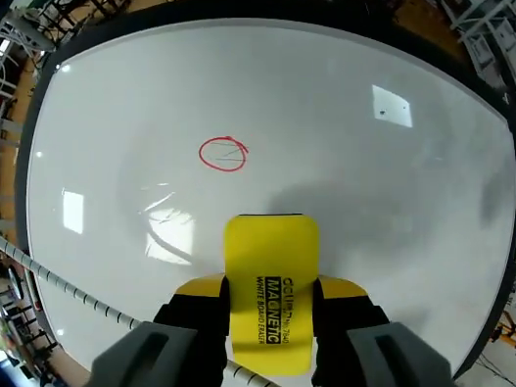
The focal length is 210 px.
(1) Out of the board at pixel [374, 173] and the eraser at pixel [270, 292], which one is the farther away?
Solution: My answer is the board.
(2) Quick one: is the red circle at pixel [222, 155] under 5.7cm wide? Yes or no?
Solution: Yes.
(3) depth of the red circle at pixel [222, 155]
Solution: 16.6cm from the camera.
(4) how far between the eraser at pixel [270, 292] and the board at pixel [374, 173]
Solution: Around 13.4cm.
